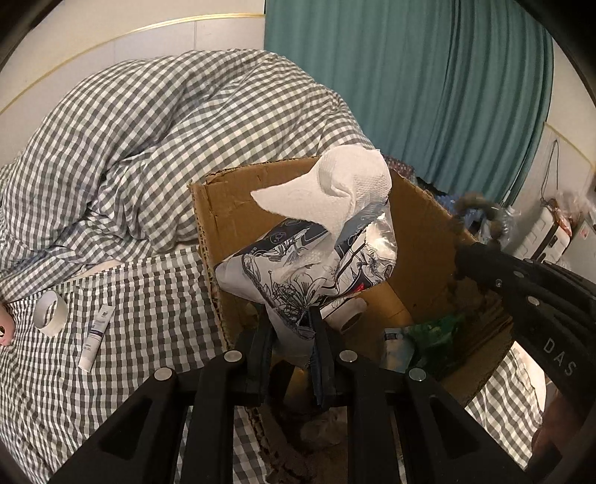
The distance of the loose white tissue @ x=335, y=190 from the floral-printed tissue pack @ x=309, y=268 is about 3.9 centimetres.
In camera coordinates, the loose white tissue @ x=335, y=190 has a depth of 10.3 centimetres.
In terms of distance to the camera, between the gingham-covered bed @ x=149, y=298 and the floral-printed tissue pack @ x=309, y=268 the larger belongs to the gingham-covered bed.
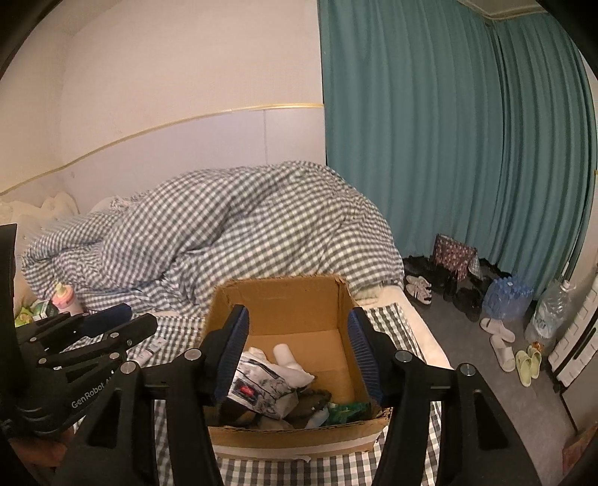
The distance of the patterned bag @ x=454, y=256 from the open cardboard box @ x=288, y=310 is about 159.8 centimetres.
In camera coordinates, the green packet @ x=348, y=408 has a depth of 26.1 centimetres.
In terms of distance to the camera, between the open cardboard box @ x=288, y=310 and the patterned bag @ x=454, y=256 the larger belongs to the patterned bag.
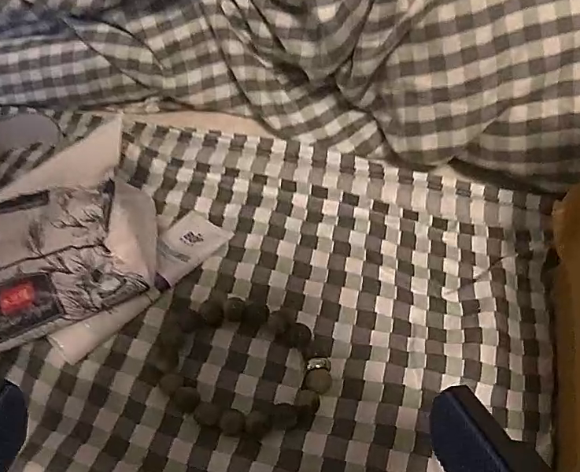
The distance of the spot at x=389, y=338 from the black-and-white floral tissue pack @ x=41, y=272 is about 16.6 centimetres.
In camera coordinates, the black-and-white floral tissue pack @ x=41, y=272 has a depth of 19.8 centimetres.
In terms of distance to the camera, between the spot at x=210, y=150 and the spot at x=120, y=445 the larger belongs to the spot at x=210, y=150.
